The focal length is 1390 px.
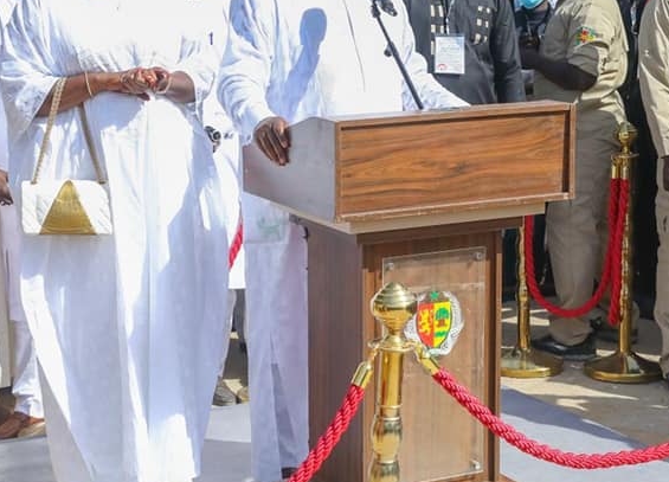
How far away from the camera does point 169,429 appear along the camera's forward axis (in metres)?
4.99

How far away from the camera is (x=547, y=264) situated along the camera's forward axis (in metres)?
9.76

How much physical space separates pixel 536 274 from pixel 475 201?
5342mm

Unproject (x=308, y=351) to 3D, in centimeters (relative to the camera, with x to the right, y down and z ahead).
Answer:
(-9, 39, 492)

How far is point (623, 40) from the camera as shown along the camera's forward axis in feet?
25.8

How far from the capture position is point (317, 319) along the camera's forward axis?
4806mm

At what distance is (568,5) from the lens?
7858 mm

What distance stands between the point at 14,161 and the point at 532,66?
145 inches

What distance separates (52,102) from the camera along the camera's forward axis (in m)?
4.93

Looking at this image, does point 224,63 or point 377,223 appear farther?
point 224,63

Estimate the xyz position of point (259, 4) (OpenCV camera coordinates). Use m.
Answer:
(-0.27, -0.87, 5.05)

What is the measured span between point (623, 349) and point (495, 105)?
3.51m

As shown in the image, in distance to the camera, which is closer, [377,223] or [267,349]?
[377,223]

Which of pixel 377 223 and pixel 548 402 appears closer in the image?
pixel 377 223

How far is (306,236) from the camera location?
4.89m

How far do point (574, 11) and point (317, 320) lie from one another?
12.0 ft

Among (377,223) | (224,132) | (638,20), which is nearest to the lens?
(377,223)

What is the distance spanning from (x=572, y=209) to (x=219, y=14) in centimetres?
223

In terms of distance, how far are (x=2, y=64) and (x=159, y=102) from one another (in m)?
0.60

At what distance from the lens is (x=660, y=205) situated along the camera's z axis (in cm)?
719

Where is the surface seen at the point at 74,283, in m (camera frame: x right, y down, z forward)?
(-0.94, 0.16, 5.00)

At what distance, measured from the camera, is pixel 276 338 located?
16.7 ft

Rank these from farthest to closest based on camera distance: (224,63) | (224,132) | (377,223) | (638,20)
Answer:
(638,20) > (224,132) > (224,63) > (377,223)
